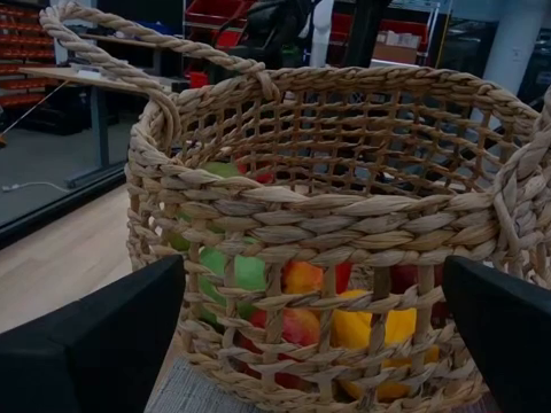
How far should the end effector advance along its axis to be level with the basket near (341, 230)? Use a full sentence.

In the gripper's forward direction, the gap from the tips to the basket near (341, 230) measures 3.6 cm.

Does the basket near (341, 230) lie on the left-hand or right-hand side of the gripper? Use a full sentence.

Relative to my fingers, the basket near (341, 230) is on my right.

